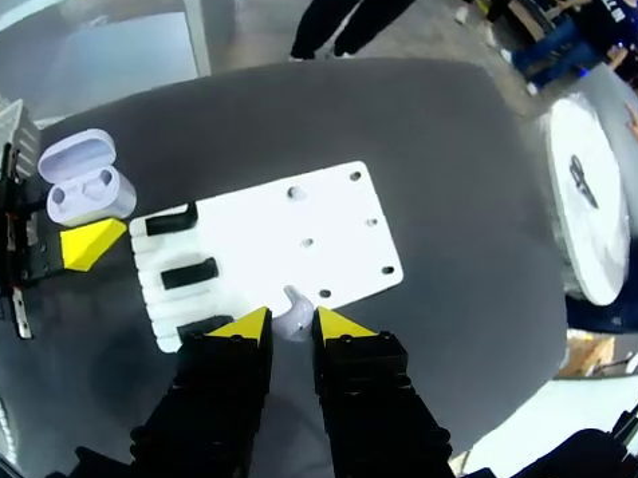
1. How far is the point at (316, 153) from where the picture was taken? Use centimetres. Round it. Answer in a sentence.
The distance between the lens and the point at (316, 153) is 34 cm.
2. Which is the far one, the point at (232, 210) or the point at (393, 126)? Answer in a sentence.
Between the point at (232, 210) and the point at (393, 126), the object deeper in the scene is the point at (393, 126).
3. what's the gap in depth from the point at (75, 239) to the point at (428, 335)
Use centimetres. Round it. Answer in a sentence.
How much farther the point at (428, 335) is than the point at (75, 239) from the camera: 22 cm.
4. Report the depth value at the point at (548, 178). Use centimetres. Round it. Answer in a sentence.
Seen from the camera, the point at (548, 178) lies at a depth of 47 cm.
5. Give me the range from the camera to the point at (425, 297). Use centimetres. Round it. Answer in a sentence.
The camera's distance to the point at (425, 297) comes out to 34 cm.
